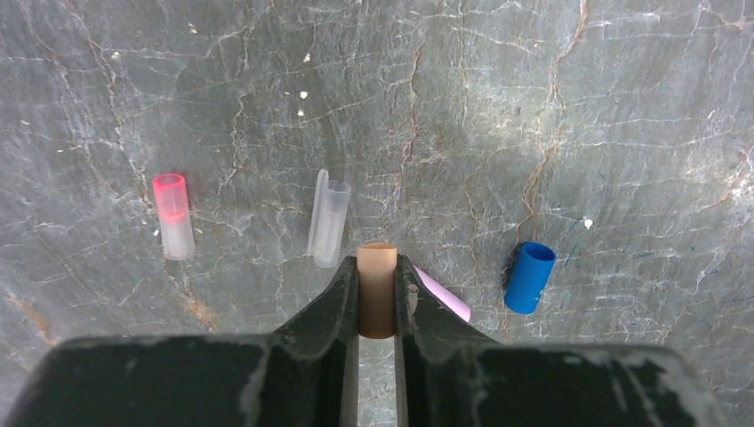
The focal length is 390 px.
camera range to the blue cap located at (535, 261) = 16.4 cm.
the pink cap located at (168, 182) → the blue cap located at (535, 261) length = 15.9 cm.
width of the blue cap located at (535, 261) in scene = 1.4 cm.
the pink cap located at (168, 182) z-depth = 16.1 cm.
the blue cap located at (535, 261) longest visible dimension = 3.3 cm.
